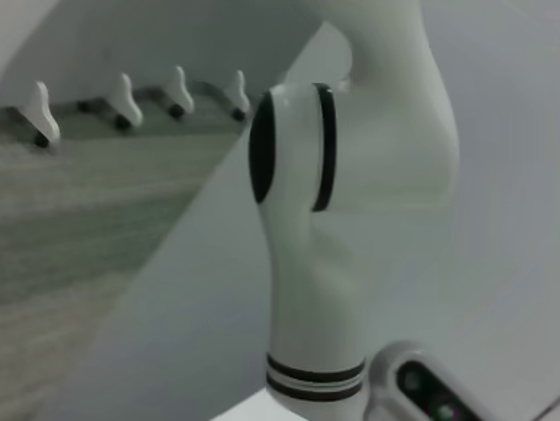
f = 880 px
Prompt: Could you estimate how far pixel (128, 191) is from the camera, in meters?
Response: 2.87 m

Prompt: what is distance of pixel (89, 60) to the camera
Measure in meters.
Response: 2.92 m

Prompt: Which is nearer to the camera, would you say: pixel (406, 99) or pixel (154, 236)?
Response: pixel (406, 99)

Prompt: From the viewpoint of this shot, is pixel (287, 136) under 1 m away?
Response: yep

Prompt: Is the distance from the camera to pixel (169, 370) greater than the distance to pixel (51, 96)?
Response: nope

